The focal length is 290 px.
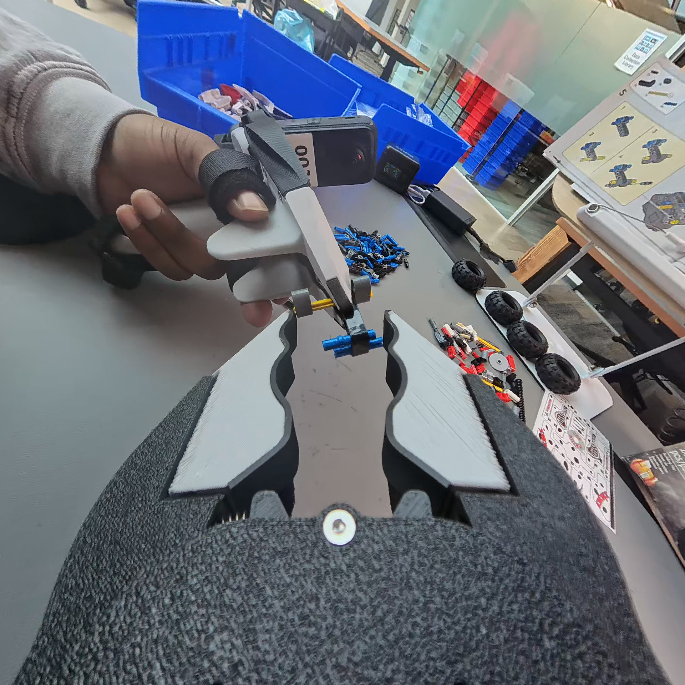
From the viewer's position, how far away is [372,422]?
233 mm

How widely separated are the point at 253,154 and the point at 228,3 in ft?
15.633

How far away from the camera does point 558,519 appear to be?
5.7 centimetres

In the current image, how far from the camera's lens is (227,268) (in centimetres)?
18.4

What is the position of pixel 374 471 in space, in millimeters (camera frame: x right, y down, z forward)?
(23, 94, 209)

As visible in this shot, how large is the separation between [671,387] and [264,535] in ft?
7.996

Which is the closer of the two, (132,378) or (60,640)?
(60,640)

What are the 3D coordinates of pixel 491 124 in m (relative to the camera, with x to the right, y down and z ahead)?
(2.136, -3.117, 4.112)

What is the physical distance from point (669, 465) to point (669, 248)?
0.763ft

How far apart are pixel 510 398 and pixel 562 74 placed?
4815 millimetres

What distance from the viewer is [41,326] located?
0.172 m

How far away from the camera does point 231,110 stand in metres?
0.438

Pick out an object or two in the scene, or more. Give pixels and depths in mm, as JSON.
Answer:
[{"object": "sticker sheet", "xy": [578, 445], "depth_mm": 333}, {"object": "grey table", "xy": [111, 370], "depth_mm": 174}, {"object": "yellow axle", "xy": [321, 304], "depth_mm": 139}, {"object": "instruction booklet", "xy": [630, 141], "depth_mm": 326}, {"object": "blue pin", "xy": [339, 343], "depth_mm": 130}]

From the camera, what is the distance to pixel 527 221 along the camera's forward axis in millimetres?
4189

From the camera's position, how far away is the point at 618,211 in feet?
1.025

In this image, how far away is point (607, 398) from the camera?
432mm

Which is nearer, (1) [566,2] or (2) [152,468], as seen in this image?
(2) [152,468]

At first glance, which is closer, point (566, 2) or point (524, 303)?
point (524, 303)
